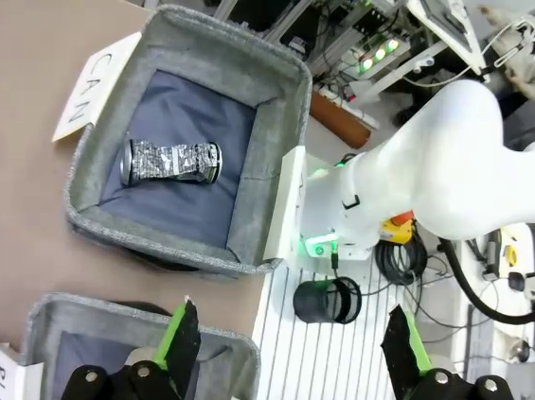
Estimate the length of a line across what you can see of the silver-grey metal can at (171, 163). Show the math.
Real size: about 13.3 cm
Edge pixels: (120, 163), (222, 163)
Size in the image = 222 - 120 = 102 px
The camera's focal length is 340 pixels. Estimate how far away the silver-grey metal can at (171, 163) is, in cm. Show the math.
Depth = focal length * real size / size in the image = 340 * 13.3 / 102 = 44.3 cm
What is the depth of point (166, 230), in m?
0.41
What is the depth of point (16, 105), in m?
0.38
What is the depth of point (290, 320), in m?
0.49
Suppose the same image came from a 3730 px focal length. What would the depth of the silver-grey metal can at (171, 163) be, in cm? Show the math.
Depth = focal length * real size / size in the image = 3730 * 13.3 / 102 = 486.4 cm
